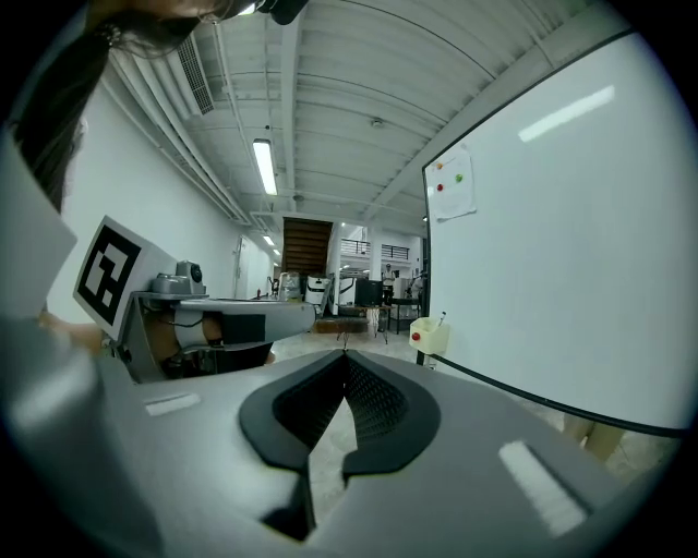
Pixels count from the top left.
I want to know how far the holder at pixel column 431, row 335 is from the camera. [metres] The holder at pixel column 431, row 335 sits about 0.49 m away.
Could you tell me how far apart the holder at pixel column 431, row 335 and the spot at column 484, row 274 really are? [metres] Around 0.25 m.
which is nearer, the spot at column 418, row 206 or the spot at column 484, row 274 The spot at column 484, row 274 is in front.
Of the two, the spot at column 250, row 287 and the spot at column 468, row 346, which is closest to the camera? That would be the spot at column 468, row 346.
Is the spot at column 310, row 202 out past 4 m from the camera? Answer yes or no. No.
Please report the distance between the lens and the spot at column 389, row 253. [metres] 3.92 m from the camera.
